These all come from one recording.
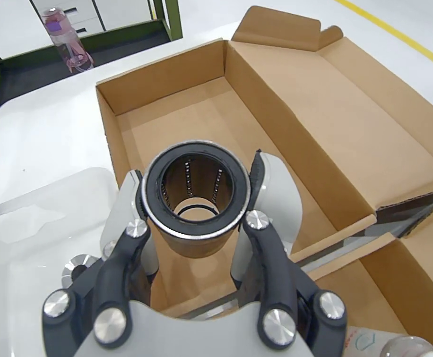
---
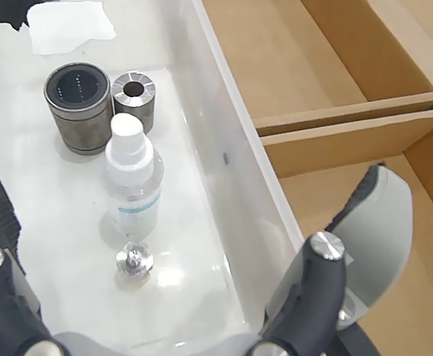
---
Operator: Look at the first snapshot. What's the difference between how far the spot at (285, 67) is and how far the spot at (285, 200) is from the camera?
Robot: Roughly 23 centimetres.
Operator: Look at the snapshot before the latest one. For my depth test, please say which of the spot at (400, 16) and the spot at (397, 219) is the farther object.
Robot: The spot at (400, 16) is farther.
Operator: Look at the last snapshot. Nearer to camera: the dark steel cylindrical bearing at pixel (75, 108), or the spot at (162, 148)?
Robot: The dark steel cylindrical bearing at pixel (75, 108) is nearer.
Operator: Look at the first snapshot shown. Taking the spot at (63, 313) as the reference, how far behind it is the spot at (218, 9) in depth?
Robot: It's 168 centimetres deeper.
